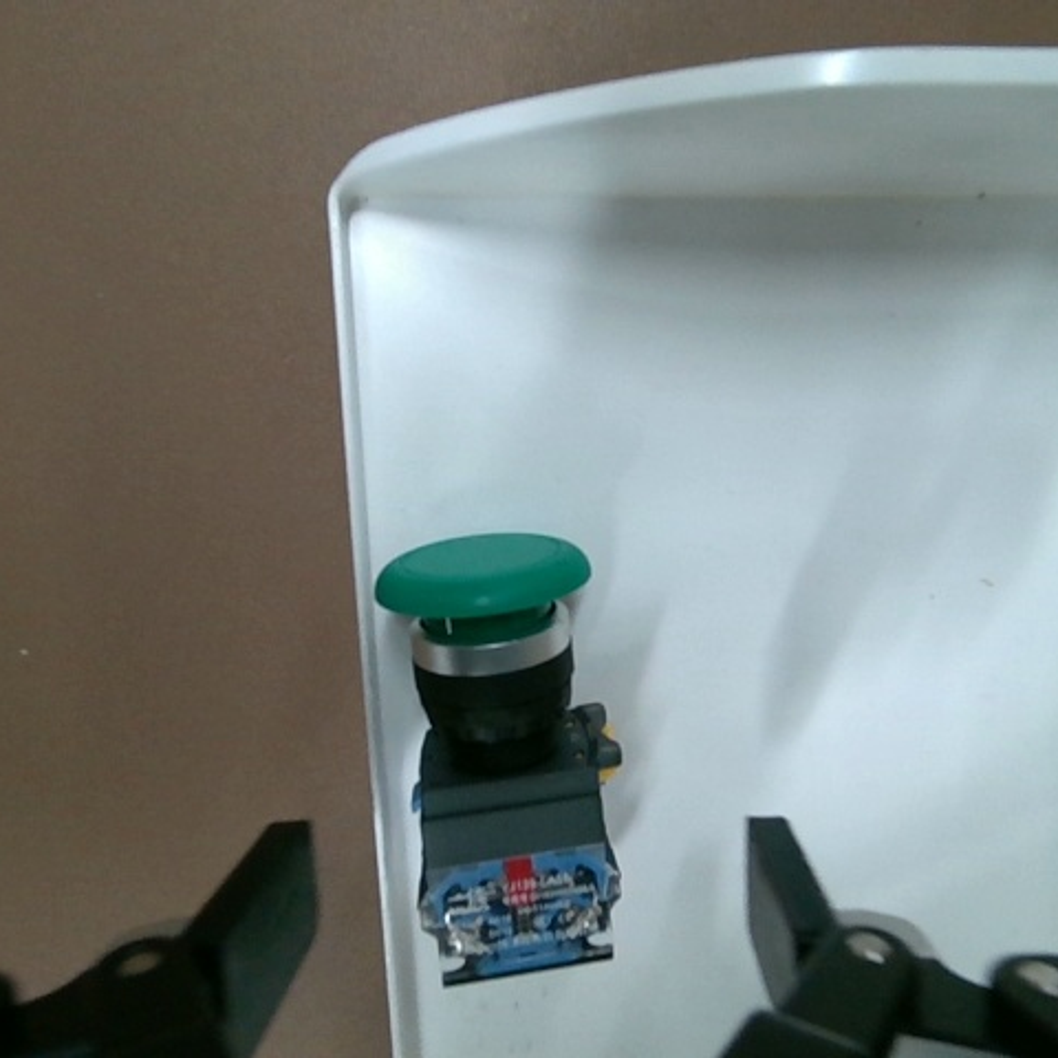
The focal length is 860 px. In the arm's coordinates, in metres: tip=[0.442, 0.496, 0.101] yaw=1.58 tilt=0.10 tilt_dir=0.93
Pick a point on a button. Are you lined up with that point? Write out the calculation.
Button: pixel (503, 750)
Spot straight below the gripper: (526, 802)
Offset right in the picture ≈ -0.004 m
Offset up in the picture ≈ 0.009 m
Picture right, in the arm's axes = (cos(yaw), sin(yaw)) = (cos(1.58), sin(1.58)) = (-0.009, 1.000)
Picture up, in the arm's axes = (-sin(yaw), cos(yaw)) = (-1.000, -0.009)
Move = offset right × picture right + offset up × picture up = -0.004 × (-0.009, 1.000) + 0.009 × (-1.000, -0.009) = (-0.009, -0.004) m
New position = tip + move = (0.442, 0.496) + (-0.009, -0.004) = (0.433, 0.492) m
Distance to move = √((-0.009)² + (-0.004)²) = 0.010 m
Lined up (within 0.02 m)? 0.010 < 0.02, so yes
